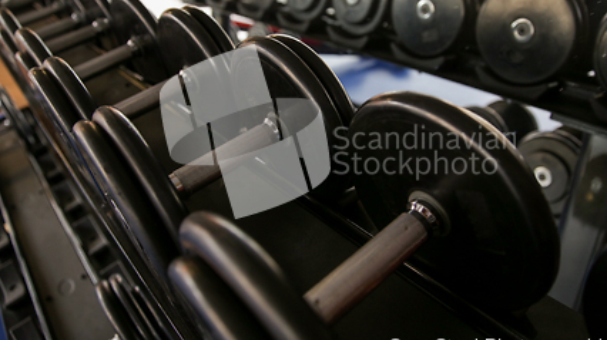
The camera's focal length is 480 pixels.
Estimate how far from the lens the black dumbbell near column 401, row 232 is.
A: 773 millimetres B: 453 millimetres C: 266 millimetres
B
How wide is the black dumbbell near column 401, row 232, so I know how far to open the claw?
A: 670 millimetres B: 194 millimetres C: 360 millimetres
B
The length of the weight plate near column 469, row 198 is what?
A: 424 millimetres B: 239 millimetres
B
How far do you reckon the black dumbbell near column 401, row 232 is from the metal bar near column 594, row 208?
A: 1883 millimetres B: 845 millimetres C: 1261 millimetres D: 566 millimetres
D
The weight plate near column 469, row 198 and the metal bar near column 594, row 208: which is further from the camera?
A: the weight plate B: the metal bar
B
